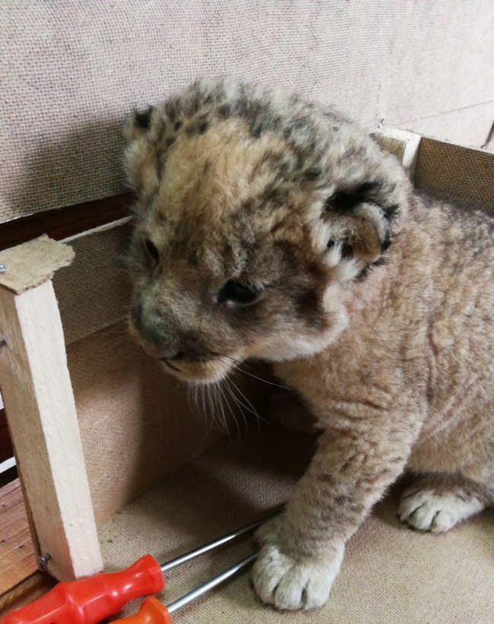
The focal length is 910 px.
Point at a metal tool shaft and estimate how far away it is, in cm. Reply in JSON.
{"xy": [216, 543], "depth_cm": 58.9}
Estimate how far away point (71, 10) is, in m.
0.472
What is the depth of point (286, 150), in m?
0.480
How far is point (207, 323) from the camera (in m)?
0.495
